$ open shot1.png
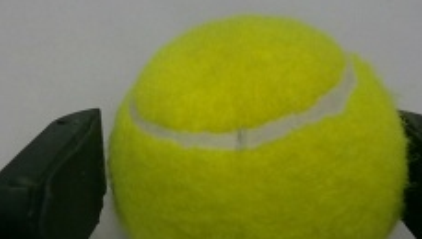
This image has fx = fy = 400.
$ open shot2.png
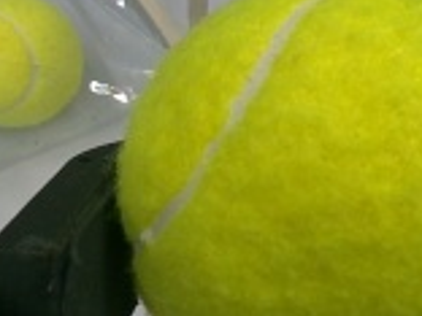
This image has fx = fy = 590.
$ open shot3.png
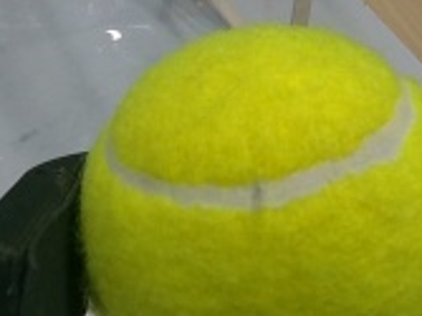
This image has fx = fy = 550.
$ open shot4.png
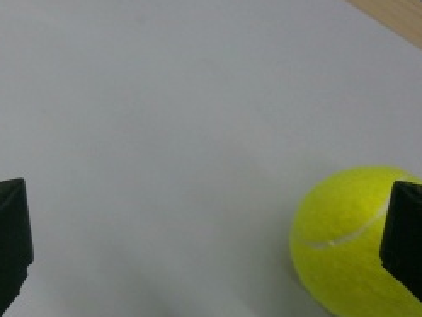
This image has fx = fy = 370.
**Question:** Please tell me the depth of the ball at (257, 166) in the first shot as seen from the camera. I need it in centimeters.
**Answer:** About 6.4 cm

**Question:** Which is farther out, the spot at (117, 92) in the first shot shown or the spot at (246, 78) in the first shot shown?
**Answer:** The spot at (117, 92) in the first shot shown

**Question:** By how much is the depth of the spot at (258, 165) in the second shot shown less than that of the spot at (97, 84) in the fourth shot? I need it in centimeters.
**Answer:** 15.3 cm

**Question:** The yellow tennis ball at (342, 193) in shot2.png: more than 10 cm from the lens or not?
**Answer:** No

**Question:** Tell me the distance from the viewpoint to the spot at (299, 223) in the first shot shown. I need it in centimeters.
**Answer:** About 6.4 cm

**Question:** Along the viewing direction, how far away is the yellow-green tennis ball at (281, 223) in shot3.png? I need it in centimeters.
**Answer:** About 6.5 cm

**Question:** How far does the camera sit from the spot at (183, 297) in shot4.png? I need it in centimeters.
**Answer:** About 16.9 cm

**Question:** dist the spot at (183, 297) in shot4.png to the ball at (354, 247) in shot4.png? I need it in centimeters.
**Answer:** About 7.8 cm

